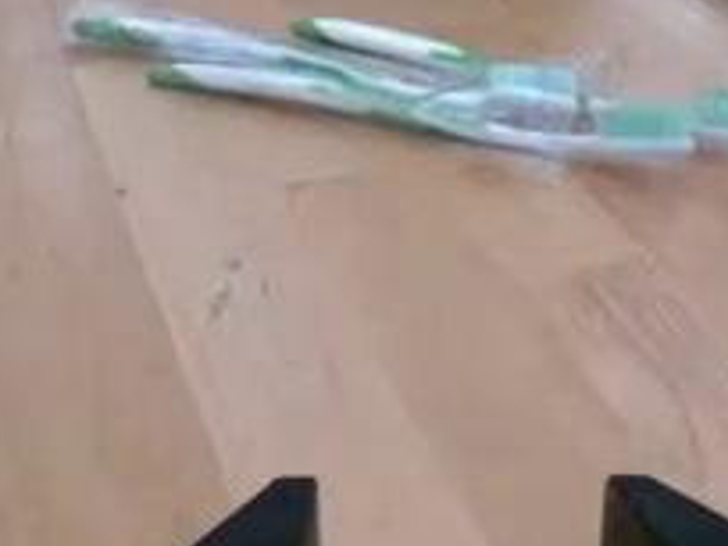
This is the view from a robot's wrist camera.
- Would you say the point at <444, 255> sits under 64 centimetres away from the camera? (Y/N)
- Y
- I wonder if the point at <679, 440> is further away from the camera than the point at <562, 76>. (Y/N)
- N
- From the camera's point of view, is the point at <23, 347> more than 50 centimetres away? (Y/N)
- N
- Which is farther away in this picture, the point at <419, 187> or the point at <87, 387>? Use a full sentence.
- In this photo, of the point at <419, 187> and the point at <87, 387>, the more distant one is the point at <419, 187>.
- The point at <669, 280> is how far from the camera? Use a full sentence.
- From the look of it, the point at <669, 280> is 32.4 centimetres from the camera.
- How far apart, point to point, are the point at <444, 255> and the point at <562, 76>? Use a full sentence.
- The segment joining the point at <444, 255> and the point at <562, 76> has a length of 9.9 centimetres.
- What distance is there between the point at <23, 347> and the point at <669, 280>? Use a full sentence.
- As the crow flies, the point at <23, 347> to the point at <669, 280> is 17.5 centimetres.
